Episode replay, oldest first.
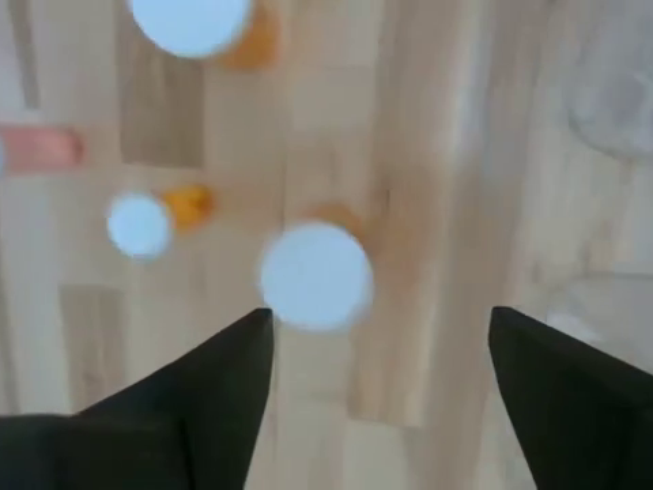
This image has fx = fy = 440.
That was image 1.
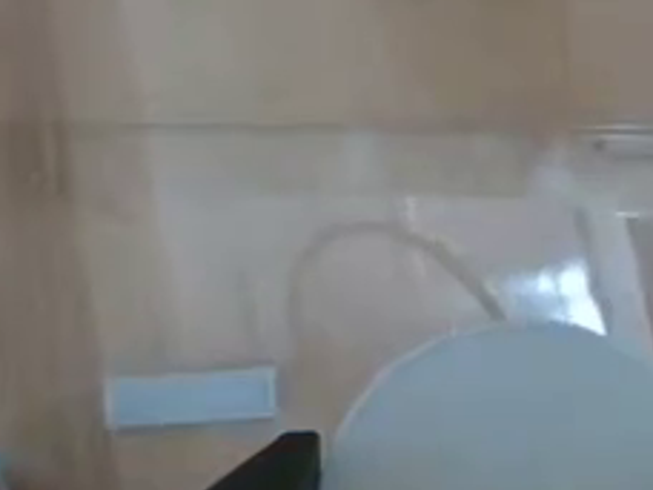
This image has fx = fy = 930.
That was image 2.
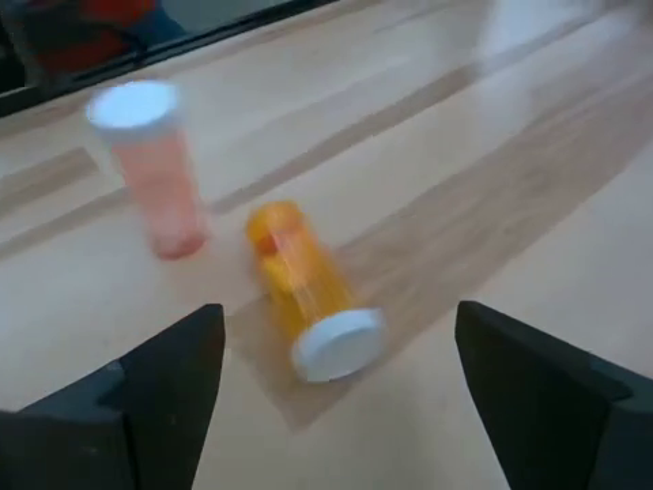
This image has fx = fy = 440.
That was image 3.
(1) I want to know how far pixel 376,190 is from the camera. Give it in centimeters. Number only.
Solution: 20.3
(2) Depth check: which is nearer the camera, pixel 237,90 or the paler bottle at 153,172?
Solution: paler bottle at 153,172
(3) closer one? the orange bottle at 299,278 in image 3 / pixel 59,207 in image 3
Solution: orange bottle at 299,278 in image 3
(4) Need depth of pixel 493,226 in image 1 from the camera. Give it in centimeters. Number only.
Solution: 23.6
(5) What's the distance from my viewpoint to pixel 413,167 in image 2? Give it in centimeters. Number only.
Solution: 18.2
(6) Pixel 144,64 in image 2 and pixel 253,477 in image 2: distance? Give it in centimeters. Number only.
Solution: 12.1
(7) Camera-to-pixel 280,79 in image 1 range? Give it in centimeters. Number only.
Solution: 22.3
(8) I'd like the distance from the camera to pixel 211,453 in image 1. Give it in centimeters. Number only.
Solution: 6.9
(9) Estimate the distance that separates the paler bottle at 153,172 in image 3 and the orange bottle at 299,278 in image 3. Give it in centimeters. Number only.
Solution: 5.8
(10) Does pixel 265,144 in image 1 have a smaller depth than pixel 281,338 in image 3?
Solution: Nope.
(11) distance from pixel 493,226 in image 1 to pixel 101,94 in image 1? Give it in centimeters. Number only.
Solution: 21.9
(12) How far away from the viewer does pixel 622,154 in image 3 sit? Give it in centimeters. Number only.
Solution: 22.8
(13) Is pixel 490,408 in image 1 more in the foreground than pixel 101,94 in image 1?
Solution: Nope.
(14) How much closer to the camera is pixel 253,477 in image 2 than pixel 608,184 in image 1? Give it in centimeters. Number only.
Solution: 13.4
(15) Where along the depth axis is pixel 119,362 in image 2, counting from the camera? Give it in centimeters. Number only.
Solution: 18.2
